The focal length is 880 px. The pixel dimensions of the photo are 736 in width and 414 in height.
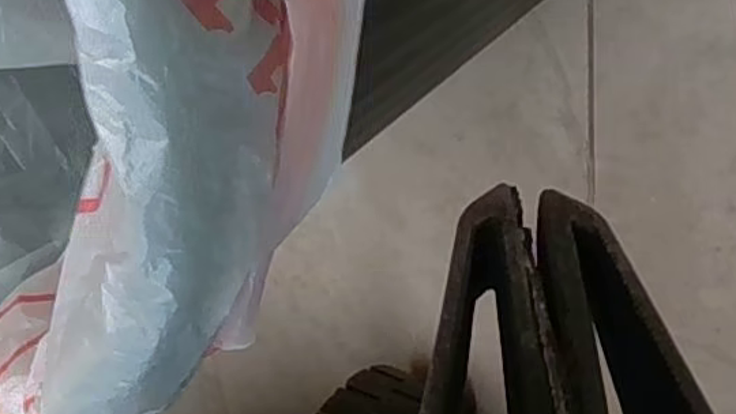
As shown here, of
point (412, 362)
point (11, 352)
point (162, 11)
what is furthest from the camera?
point (412, 362)

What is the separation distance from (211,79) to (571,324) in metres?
0.07

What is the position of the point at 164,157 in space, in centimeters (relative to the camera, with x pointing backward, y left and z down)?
(-13.6, 3.0, -0.7)

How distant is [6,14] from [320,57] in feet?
0.62

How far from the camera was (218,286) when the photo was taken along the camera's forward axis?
15.8 centimetres

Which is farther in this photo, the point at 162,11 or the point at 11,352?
the point at 11,352

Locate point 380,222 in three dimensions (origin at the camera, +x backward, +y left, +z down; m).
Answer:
(-0.509, -0.009, 0.009)

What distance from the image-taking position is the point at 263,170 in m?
0.15

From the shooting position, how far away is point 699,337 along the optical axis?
1.357 ft

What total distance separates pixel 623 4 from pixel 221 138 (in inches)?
10.59

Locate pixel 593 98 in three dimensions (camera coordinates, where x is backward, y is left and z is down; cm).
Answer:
(-39.2, -10.2, -4.9)

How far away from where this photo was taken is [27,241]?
0.27 m

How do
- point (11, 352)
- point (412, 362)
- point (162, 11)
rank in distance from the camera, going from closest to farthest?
point (162, 11) → point (11, 352) → point (412, 362)

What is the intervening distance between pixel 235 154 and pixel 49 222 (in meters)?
0.16

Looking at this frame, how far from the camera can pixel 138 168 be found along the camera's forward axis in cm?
13.8

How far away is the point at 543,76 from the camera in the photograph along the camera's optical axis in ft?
1.32

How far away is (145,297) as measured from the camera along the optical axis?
15.4 cm

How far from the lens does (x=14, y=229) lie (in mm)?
278

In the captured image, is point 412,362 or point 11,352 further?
point 412,362

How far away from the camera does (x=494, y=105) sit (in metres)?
0.43
